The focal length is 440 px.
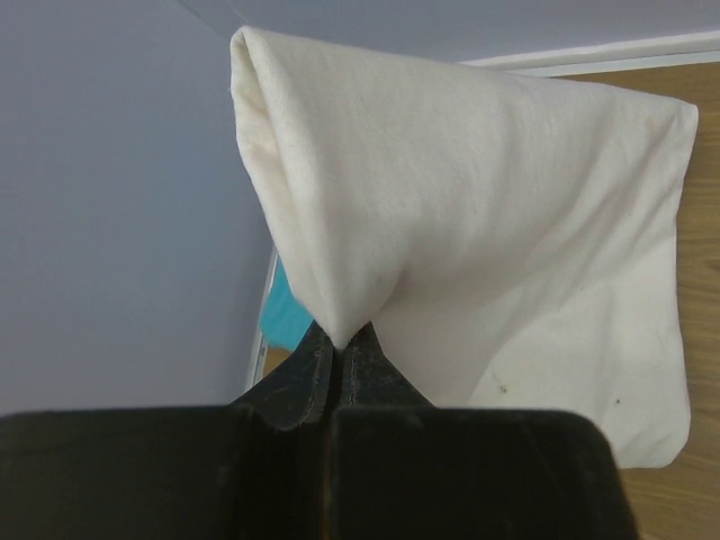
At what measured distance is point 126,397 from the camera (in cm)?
38.7

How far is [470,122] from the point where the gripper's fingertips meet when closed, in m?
0.095

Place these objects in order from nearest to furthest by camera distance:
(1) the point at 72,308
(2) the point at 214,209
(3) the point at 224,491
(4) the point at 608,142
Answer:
1. (3) the point at 224,491
2. (4) the point at 608,142
3. (1) the point at 72,308
4. (2) the point at 214,209

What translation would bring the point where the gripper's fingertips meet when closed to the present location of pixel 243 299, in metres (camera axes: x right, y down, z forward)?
(-0.126, 0.010, 0.337)

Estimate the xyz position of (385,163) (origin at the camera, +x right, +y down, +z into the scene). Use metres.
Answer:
(0.007, -0.036, 0.141)

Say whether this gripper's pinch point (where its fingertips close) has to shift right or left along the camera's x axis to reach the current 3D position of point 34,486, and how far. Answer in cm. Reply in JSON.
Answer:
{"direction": "left", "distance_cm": 1.7}

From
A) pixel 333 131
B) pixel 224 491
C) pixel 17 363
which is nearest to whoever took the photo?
pixel 224 491

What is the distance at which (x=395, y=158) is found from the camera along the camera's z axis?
145mm

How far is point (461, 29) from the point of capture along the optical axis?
1.161 ft

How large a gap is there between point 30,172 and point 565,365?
0.371 meters

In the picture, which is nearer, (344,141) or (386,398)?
(386,398)

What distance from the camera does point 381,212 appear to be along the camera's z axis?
134mm

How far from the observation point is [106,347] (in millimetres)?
367

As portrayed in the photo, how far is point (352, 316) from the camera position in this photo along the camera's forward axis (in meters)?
0.119

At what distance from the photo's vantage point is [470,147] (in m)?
0.172

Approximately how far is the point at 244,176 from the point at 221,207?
4.6cm

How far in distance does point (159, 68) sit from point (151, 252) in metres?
0.159

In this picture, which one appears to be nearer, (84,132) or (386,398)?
(386,398)

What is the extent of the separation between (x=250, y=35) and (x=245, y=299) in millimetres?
391

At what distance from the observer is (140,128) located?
0.368 metres

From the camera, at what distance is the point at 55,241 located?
1.065ft

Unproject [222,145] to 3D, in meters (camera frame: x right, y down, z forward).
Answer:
(-0.141, -0.131, 0.440)

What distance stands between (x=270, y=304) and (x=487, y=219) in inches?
11.43

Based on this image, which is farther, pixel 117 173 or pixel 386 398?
pixel 117 173

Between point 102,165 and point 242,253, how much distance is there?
0.540ft

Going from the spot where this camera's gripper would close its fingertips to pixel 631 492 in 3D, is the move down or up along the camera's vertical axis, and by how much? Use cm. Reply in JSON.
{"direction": "down", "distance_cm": 12.4}

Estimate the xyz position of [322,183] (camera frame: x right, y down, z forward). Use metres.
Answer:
(-0.011, -0.025, 0.119)
